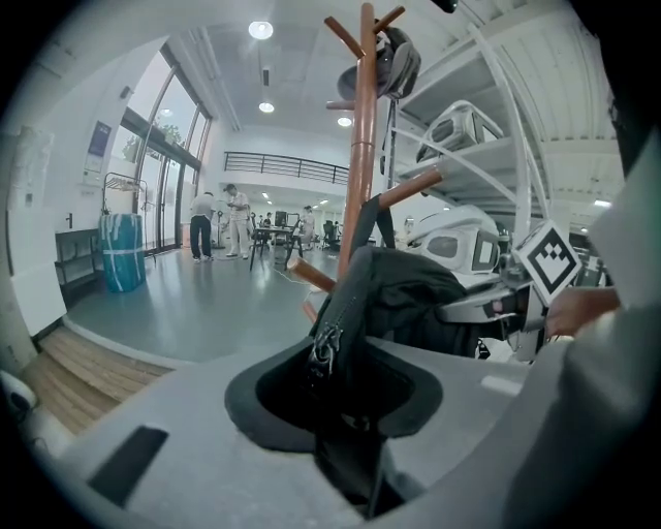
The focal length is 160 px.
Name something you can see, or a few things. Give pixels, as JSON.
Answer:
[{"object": "bag", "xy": [403, 299]}]

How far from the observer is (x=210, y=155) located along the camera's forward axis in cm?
372.4

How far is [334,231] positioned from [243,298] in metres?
4.077

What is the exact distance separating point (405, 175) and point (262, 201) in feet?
19.031

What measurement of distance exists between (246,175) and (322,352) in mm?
6537

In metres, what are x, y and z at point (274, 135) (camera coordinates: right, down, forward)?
(-2.056, -4.612, 4.620)

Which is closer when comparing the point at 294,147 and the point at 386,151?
the point at 386,151

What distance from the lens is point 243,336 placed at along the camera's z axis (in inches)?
42.35

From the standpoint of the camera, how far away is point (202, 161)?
3.543m

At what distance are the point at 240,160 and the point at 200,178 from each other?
1693 millimetres

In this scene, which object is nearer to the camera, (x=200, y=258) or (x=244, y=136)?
(x=200, y=258)

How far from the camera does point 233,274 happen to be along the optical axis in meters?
2.327

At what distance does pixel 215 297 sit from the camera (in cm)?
155.9

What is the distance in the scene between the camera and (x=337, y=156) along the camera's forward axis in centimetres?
536.7

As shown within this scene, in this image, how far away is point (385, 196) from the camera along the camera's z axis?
15.6 cm

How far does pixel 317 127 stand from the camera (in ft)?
15.422

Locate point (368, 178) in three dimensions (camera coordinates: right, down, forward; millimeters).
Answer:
(48, -106, 182)

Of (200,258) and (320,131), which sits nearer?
(200,258)
